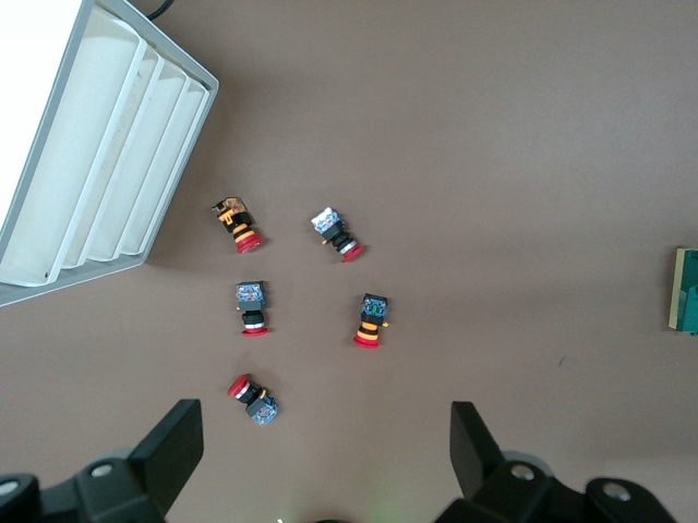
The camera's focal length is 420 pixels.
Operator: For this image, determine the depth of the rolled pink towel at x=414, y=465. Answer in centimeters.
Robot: not in frame
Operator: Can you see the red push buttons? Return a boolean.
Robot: true
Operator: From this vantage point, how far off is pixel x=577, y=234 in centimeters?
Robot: roughly 61.9 centimeters
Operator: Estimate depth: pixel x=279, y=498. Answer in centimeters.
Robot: roughly 68.5 centimeters
